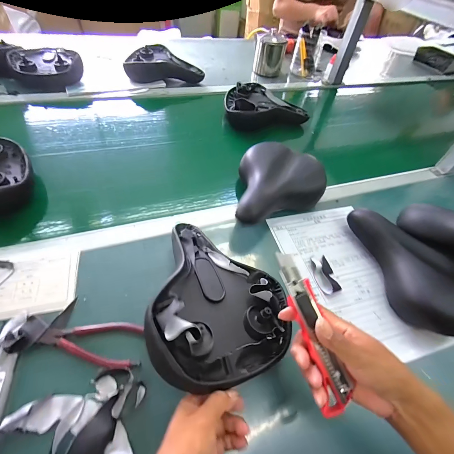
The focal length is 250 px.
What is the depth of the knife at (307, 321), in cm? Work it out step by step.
Edge pixels: (288, 253), (339, 414)
Physical size across the line of sight ≈ 17.8 cm
Apparent size = √((339 − 288)² + (414 − 253)²) = 169 px
Distance = focal length × physical size / apparent size = 250 × 17.8 / 169 = 26.3 cm
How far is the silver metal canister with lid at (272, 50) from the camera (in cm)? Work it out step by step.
Edge pixels: (273, 28), (266, 77)
Physical size across the line of sight ≈ 18.9 cm
Apparent size = √((273 − 266)² + (77 − 28)²) = 49 px
Distance = focal length × physical size / apparent size = 250 × 18.9 / 49 = 96.4 cm
